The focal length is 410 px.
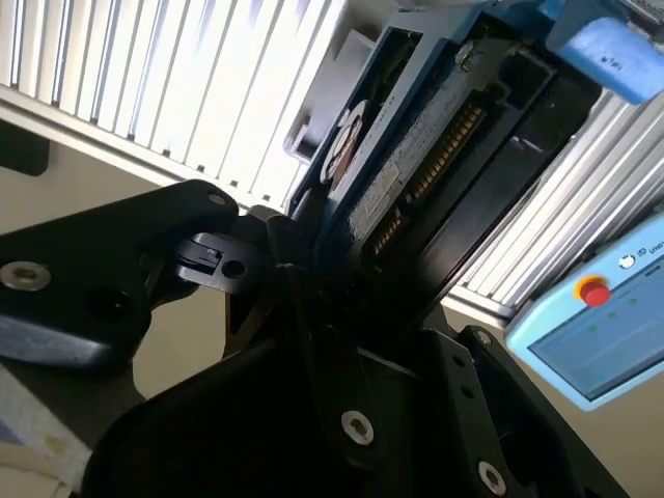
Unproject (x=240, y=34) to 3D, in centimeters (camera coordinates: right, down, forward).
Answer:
(-9.0, -21.3, 39.7)

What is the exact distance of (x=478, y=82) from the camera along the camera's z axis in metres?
0.085

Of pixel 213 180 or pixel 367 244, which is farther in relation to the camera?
pixel 213 180

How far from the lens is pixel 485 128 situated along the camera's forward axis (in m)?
0.085

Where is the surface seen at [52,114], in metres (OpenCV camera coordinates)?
(-0.302, -0.149, 0.436)

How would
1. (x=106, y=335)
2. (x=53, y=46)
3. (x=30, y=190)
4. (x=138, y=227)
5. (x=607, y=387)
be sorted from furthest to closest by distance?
1. (x=30, y=190)
2. (x=607, y=387)
3. (x=53, y=46)
4. (x=138, y=227)
5. (x=106, y=335)

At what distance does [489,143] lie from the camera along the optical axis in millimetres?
85

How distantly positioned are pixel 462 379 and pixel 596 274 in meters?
0.480

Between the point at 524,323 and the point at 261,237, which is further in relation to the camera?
the point at 524,323

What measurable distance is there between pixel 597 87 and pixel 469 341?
6.8 centimetres

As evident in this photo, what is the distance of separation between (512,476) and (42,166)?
61.81 inches

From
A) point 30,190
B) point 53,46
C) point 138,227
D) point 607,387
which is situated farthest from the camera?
point 30,190

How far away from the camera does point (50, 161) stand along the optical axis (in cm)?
129.3

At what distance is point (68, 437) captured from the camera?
0.055m

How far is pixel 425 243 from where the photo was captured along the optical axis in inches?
3.71

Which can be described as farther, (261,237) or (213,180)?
(213,180)

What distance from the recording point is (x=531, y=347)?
1.744 ft

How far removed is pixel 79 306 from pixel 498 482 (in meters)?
0.072

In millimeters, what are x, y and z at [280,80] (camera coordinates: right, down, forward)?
(-53, -176, 417)

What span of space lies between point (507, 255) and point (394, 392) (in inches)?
18.77

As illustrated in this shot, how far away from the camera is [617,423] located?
159.3cm

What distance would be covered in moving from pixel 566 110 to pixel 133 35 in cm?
44.2

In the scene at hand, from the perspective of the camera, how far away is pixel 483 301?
0.547 meters
